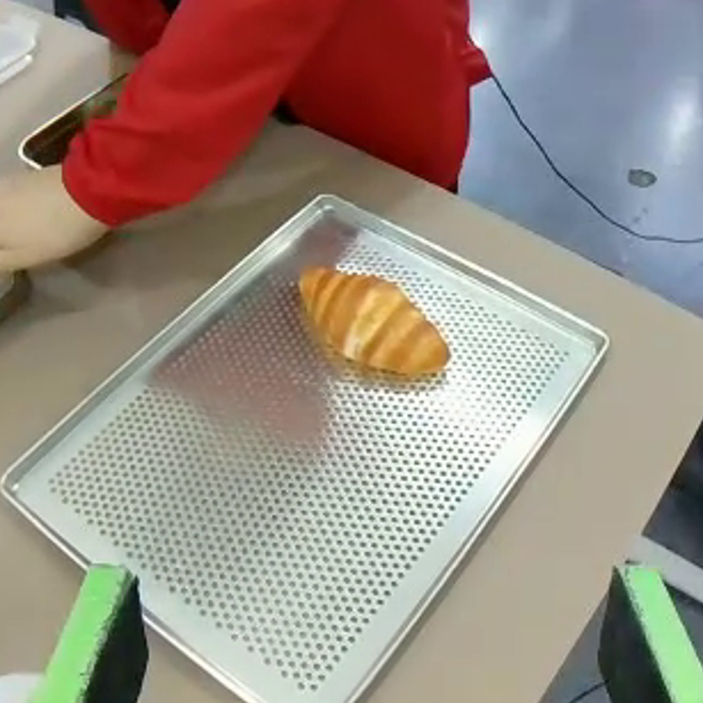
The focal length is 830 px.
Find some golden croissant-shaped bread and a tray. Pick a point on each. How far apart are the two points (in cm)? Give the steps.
Golden croissant-shaped bread: pixel (365, 319), depth ≈ 64.5 cm
Tray: pixel (289, 495), depth ≈ 59.3 cm
Difference in the image plane ≈ 14.0 cm
Depth difference = 64.5 − 59.3 = 5.2 cm
Straight-line distance = √(difference in the image plane² + depth difference²) = √(14.0² + 5.2²) = 14.9 cm
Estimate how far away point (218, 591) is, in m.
0.543
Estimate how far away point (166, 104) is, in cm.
57.4
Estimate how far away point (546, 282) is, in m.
0.731
